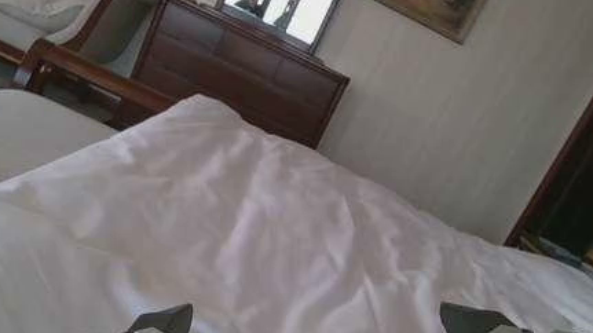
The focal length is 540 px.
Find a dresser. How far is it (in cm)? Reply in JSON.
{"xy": [198, 51], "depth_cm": 301.2}
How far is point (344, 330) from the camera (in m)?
0.631
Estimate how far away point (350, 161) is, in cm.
365.6
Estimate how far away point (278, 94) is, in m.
3.072
